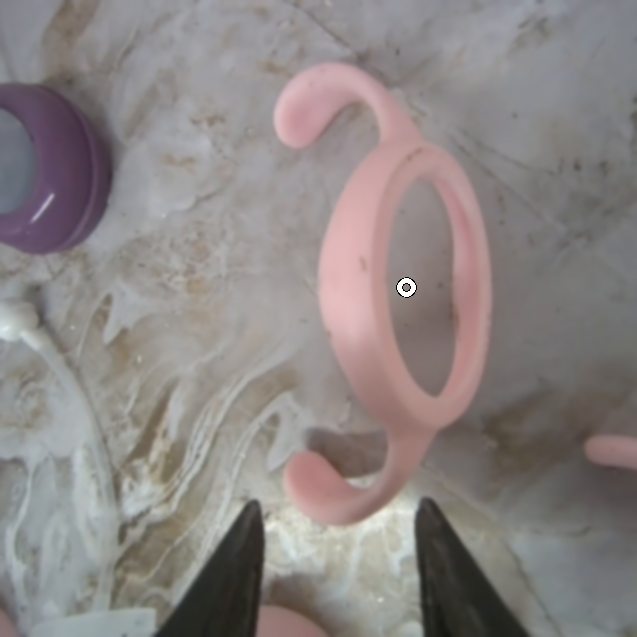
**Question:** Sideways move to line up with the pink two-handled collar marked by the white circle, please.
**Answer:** The sideways correction needed to align the end effector with the pink two-handled collar marked by the white circle is 0.023 m to the right.

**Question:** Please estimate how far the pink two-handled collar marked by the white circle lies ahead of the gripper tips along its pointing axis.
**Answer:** The pink two-handled collar marked by the white circle lies ahead of the gripper tips, along the gripper axis, by 0.058 m.

